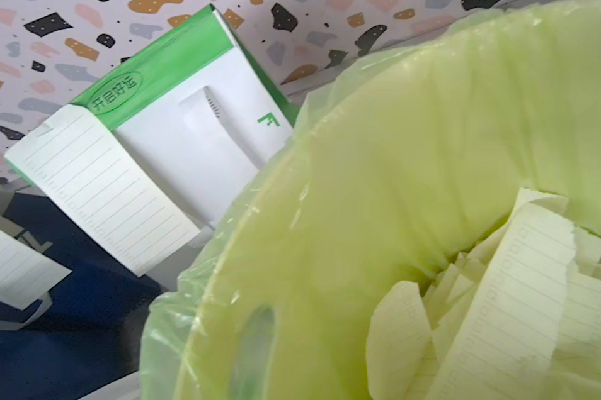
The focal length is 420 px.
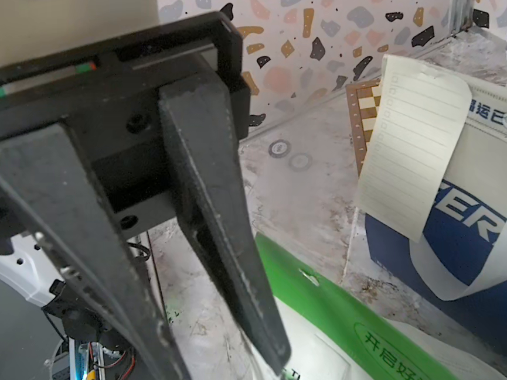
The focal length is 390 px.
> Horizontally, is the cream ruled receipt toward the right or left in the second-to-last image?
Left
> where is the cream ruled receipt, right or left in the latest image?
Right
